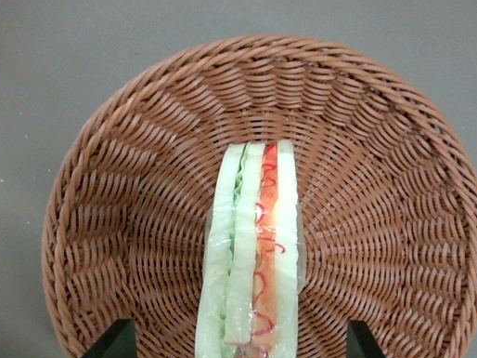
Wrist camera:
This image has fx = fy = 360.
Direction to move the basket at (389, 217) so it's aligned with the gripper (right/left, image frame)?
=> Left
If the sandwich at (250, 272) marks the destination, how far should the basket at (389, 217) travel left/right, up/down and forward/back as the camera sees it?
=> 102 millimetres left; 27 millimetres down; 91 millimetres back
